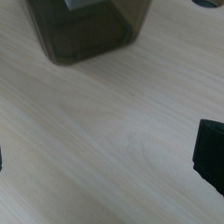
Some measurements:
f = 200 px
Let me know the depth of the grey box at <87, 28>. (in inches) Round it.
The camera sees the grey box at <87, 28> at a depth of 8 in.
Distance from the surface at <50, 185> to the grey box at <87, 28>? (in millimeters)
In the real scene, the grey box at <87, 28> and the surface at <50, 185> are separated by 155 mm, point to point.
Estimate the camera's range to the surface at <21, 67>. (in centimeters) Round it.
The surface at <21, 67> appears at a camera distance of 24 cm.
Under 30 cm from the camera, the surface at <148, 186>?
yep
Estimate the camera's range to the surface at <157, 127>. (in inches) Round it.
The camera sees the surface at <157, 127> at a depth of 8 in.
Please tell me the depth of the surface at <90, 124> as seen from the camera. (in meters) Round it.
The camera is separated from the surface at <90, 124> by 0.21 m.
